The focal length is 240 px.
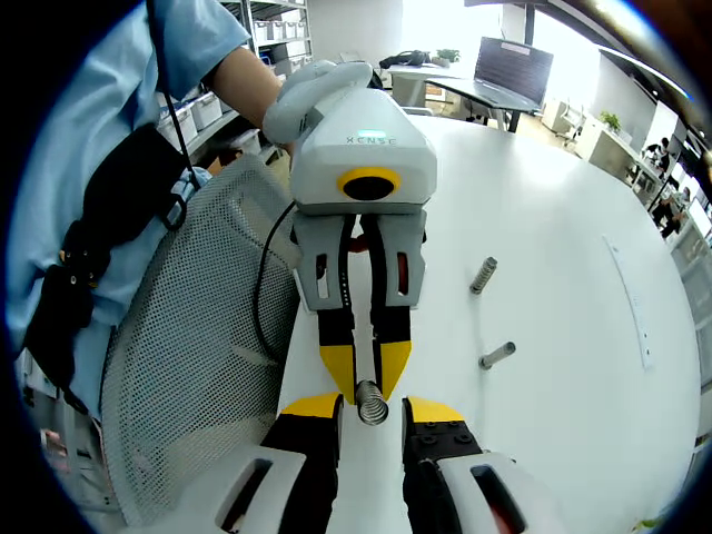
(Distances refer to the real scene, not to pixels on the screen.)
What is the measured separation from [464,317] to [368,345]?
112mm

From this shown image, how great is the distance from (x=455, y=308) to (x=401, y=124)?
0.22 metres

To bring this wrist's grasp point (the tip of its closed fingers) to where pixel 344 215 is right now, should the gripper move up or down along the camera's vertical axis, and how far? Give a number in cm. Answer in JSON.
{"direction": "up", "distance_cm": 10.4}

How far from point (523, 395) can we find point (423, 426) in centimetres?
20.2

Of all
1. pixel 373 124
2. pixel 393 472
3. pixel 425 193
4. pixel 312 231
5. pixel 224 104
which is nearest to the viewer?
pixel 373 124

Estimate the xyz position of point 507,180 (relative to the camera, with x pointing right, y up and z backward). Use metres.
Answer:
(0.289, 0.211, -0.386)

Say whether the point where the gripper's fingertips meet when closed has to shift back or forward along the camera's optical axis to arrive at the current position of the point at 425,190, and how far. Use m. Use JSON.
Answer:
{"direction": "back", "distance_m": 0.020}

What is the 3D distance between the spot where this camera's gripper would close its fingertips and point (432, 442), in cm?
6.4

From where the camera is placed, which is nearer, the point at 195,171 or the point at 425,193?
the point at 425,193

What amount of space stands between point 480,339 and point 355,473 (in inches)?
7.53

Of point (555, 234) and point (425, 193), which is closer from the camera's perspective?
point (425, 193)

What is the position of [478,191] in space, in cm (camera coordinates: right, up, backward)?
(20.1, 16.5, -36.5)

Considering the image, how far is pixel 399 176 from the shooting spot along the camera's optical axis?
3.54 inches

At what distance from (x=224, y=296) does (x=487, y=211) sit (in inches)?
15.52

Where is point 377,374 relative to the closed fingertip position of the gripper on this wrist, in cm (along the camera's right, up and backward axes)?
(0.4, 0.2, -2.4)

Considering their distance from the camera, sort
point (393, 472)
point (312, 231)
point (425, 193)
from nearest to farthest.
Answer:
point (425, 193)
point (312, 231)
point (393, 472)

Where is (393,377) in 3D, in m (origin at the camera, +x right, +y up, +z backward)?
(0.018, -0.061, -0.146)

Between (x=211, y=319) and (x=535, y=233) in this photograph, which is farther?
(x=535, y=233)

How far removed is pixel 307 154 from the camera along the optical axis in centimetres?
8.0

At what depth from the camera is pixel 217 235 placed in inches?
8.63

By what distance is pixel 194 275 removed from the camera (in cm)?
19.5

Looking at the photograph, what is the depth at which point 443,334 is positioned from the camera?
24.2 centimetres

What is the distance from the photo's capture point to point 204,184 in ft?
0.67

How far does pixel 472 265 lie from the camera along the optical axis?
0.937ft

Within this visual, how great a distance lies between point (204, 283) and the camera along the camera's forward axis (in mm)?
206

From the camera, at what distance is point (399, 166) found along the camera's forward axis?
0.08m

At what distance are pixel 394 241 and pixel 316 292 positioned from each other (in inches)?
2.23
